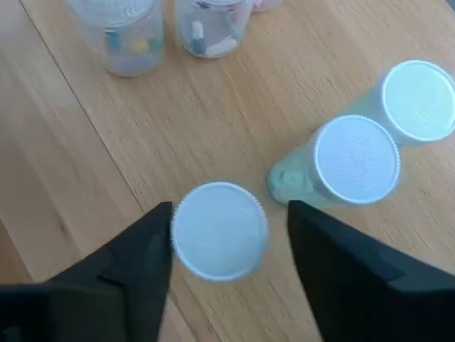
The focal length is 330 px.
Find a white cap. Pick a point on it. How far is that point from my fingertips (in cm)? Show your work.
Where the fingertips would meet: at (236, 213), depth ≈ 10.9 cm
White cap: at (219, 228), depth ≈ 8.9 cm
Ahead = object depth - fingertip depth = 8.9 - 10.9 = -2.0 cm
Right of the fingertips ≈ -0.6 cm
Down from the fingertips ≈ 0.0 cm
Total distance = sqrt(ahead^2 + right^2 + down^2) = sqrt((-2.0)^2 + (-0.6)^2 + 0.0^2) = 2.1 cm
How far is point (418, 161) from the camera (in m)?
0.163
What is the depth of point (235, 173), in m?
0.155
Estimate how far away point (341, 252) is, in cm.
7.2
